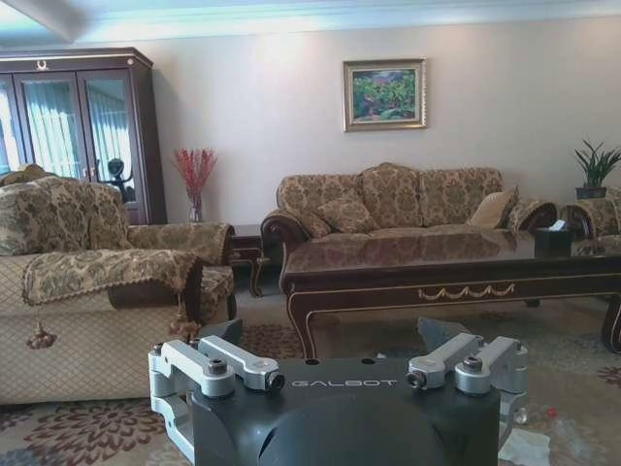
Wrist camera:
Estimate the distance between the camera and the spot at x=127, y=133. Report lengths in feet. 10.9ft
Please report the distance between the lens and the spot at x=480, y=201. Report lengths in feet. 11.4ft
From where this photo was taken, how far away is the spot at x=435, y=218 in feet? 11.4ft
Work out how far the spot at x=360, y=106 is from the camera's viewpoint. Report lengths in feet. 12.1ft
